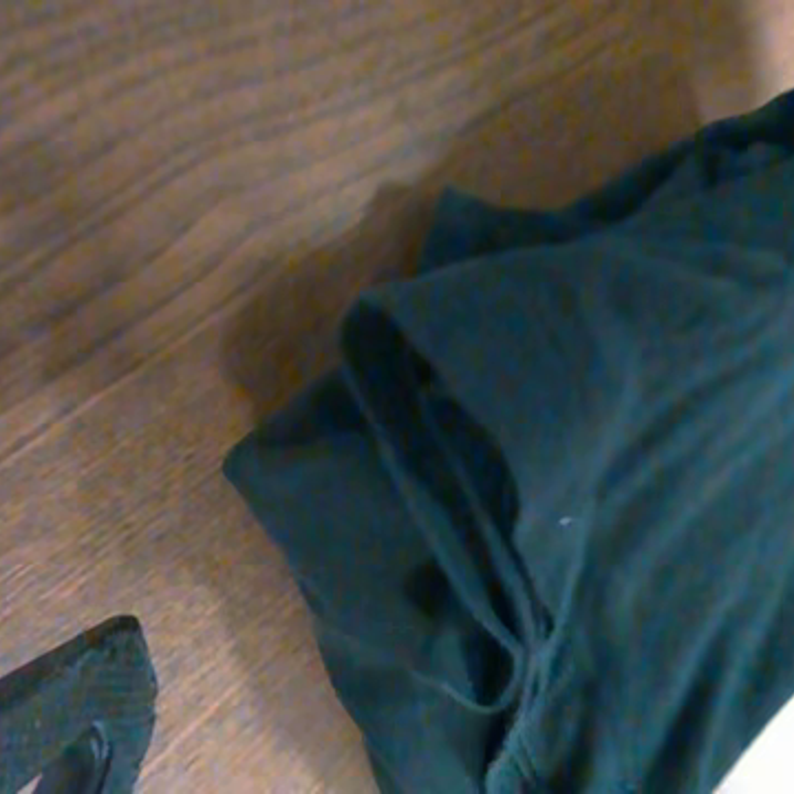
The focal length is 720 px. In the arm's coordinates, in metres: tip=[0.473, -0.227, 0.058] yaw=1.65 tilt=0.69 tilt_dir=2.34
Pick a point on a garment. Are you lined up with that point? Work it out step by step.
Garment: pixel (689, 521)
Spot straight below the gripper: (359, 566)
Offset right in the image ≈ 0.077 m
Offset up in the image ≈ 0.002 m
Image right, in the arm's axes = (cos(yaw), sin(yaw)) = (cos(1.65), sin(1.65)) = (-0.079, 0.997)
Image up, in the arm's axes = (-sin(yaw), cos(yaw)) = (-0.997, -0.079)
Move = offset right * image right + offset up * image up = 0.077 * (-0.079, 0.997) + 0.002 * (-0.997, -0.079) = (-0.008, 0.077) m
Goal = tip + move = (0.473, -0.227) + (-0.008, 0.077) = (0.465, -0.150) m
Length of the move = sqrt((-0.008)^2 + 0.077^2) = 0.077 m
Lined up (within 0.02 m)? 0.077 >= 0.02, so no
